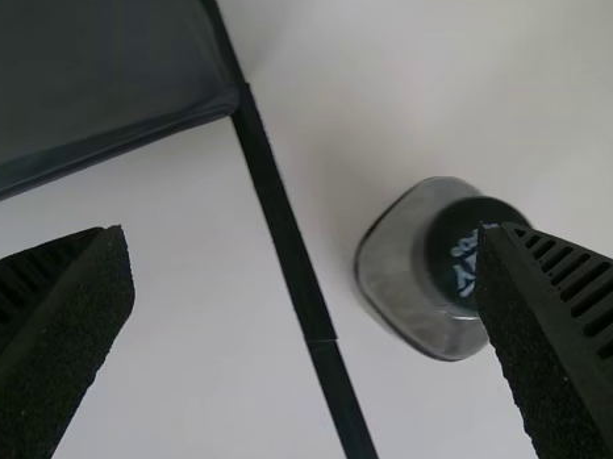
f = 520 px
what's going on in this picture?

a gripper with two dark, ridged fingers is over a white surface with a black strip across it, near a clear container with a dark round lid and the corner of a dark tray-like object.

Which one is less deep in the scene, the point at (249, 87) or the cap at (461, 249)?

The cap at (461, 249)

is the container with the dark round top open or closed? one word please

closed

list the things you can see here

dark-lidded clear container, black strip, dark tray-like object, white surface, gripper fingers

